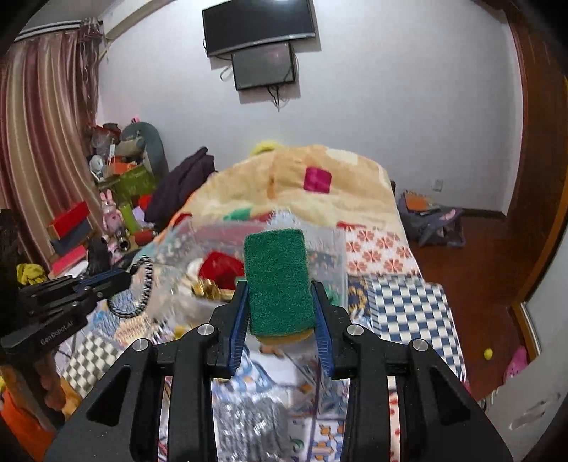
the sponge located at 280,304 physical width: 0.031 m
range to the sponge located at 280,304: 0.101 m
